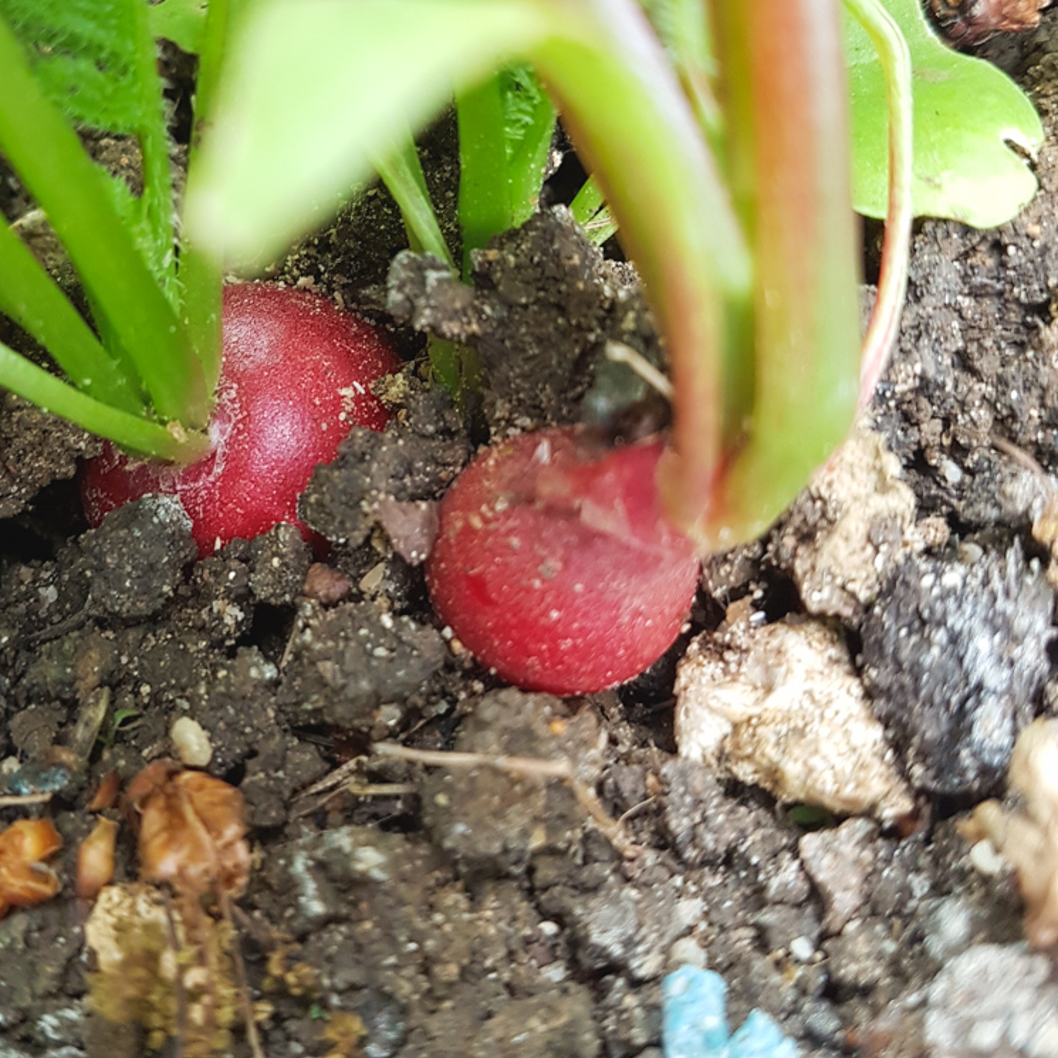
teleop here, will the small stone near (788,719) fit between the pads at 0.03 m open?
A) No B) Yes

B

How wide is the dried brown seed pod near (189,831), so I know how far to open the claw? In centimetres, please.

0.9 cm.

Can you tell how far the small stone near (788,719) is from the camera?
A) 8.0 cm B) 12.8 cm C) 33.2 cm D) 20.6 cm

B

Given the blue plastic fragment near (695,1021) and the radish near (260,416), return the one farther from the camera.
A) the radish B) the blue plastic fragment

A

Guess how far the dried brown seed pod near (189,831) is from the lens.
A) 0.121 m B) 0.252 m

A

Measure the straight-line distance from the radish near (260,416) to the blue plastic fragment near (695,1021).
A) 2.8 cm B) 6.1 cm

B

